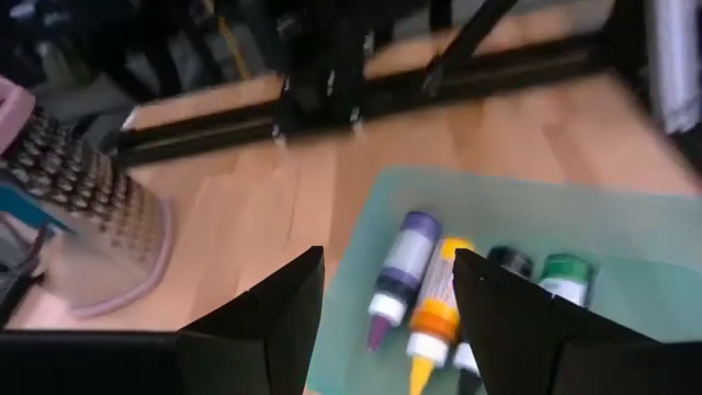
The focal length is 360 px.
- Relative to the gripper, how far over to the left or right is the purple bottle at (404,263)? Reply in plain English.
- That's 29 mm right.
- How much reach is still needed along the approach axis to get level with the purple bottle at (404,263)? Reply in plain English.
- Looks like 151 mm.
